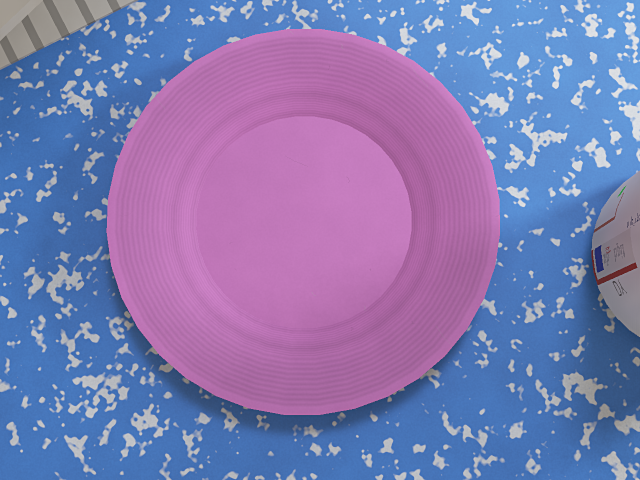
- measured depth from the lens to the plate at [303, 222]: 40 centimetres
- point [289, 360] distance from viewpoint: 38 centimetres
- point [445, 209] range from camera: 39 centimetres
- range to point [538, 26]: 42 centimetres
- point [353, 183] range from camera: 40 centimetres
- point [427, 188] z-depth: 40 centimetres
